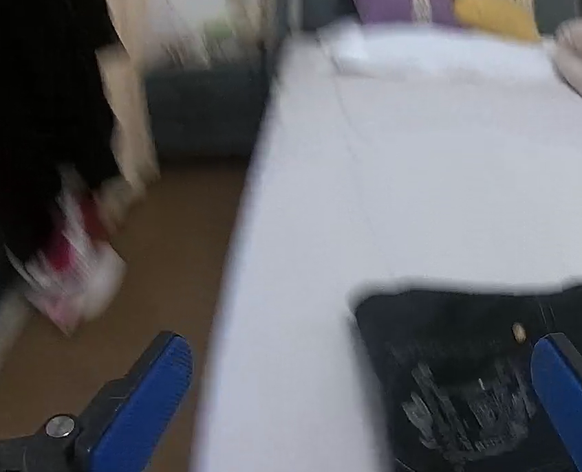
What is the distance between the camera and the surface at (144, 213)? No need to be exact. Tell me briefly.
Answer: Roughly 1.7m.
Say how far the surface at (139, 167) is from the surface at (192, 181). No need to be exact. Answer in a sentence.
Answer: My estimate is 0.3m.
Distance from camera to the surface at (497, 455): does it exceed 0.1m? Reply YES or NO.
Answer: YES
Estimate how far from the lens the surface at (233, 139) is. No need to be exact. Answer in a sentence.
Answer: The camera is 1.7m from the surface at (233, 139).
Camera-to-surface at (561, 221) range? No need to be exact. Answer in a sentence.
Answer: I'd estimate 0.5m.
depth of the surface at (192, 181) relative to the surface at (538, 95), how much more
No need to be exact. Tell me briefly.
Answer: Estimated 0.9m.
